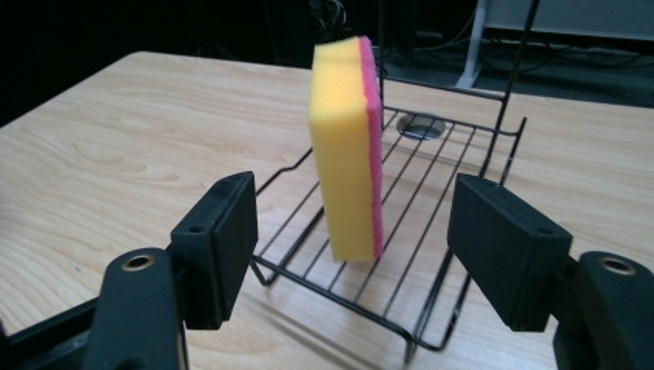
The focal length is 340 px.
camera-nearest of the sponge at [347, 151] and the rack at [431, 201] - The sponge
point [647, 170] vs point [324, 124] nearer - Point [324, 124]
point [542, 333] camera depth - 0.20 meters
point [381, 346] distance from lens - 0.20 meters
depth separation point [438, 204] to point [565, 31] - 1.01 meters
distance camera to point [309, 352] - 0.21 meters
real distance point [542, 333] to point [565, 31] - 1.51 meters
